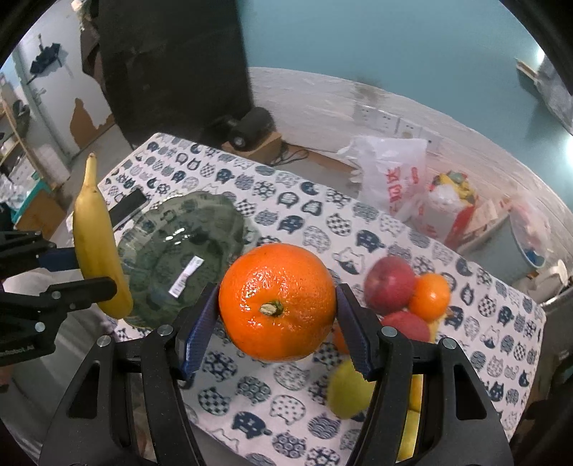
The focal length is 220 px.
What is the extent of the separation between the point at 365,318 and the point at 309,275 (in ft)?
0.106

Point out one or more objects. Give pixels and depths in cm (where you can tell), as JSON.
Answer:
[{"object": "tabletop", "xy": [287, 201], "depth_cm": 37.1}, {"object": "cat-print tablecloth", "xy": [294, 229], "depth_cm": 32.6}, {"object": "green glass plate", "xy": [186, 244]}]

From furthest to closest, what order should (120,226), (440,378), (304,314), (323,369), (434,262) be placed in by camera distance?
(120,226), (434,262), (323,369), (304,314), (440,378)

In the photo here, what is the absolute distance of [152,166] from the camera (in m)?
0.509

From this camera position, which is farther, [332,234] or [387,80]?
[387,80]

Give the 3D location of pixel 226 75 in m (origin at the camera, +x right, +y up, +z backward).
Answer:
(-0.210, 0.650, -0.736)

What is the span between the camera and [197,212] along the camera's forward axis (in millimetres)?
406

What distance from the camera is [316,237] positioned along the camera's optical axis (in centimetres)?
32.0

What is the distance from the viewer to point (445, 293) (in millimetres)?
211

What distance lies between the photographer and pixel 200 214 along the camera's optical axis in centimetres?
40.2

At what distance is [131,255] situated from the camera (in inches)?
13.98

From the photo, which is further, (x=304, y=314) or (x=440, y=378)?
(x=304, y=314)

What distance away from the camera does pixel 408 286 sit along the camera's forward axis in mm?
226

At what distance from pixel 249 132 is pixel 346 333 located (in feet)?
2.987

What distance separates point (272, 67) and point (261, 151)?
387 mm

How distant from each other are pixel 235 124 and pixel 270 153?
21.7cm

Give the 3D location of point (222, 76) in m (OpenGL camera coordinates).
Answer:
(-0.222, 0.640, -0.724)

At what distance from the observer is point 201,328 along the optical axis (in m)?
0.083
